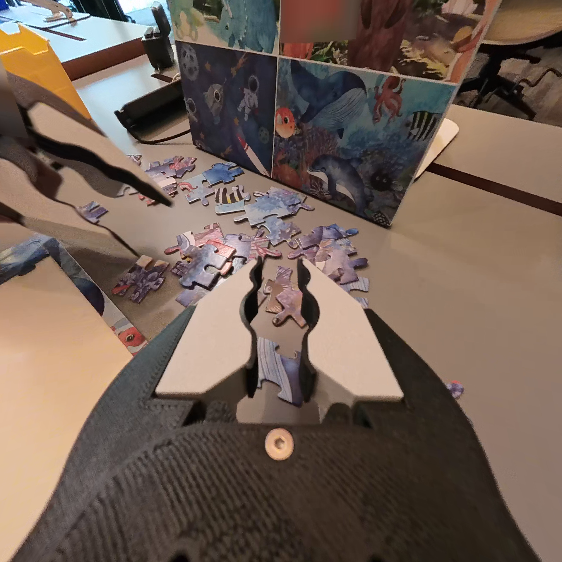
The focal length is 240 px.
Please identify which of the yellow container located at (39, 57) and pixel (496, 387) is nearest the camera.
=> pixel (496, 387)
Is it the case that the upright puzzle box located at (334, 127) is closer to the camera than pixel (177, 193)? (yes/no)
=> Yes
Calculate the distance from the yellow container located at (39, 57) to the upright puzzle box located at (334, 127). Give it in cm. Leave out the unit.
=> 46.3
